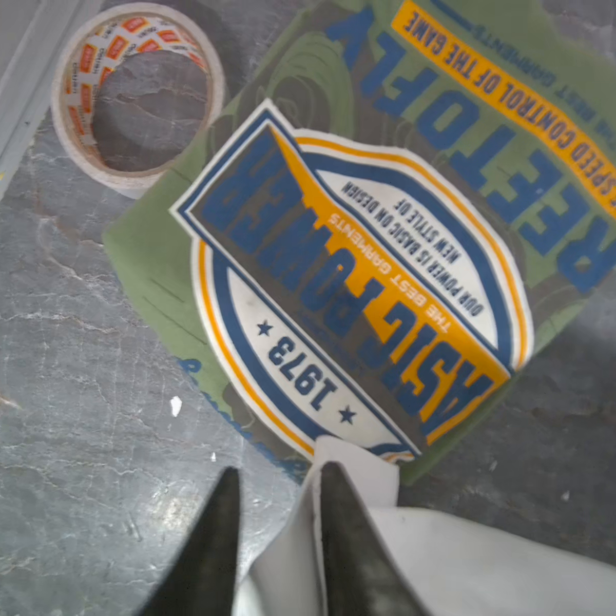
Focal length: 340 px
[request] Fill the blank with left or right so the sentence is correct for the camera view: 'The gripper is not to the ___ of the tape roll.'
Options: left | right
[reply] left
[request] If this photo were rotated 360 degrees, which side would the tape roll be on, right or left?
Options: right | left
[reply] left
